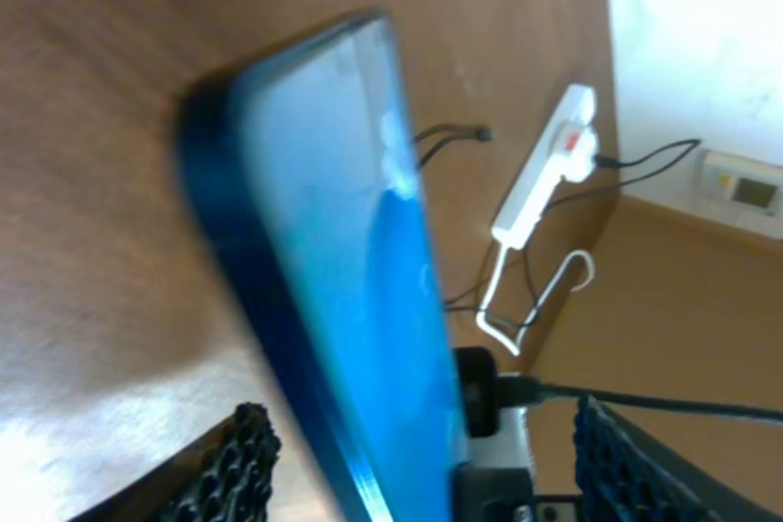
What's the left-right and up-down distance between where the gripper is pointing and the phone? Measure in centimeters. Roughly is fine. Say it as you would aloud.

Left one centimetre; up six centimetres

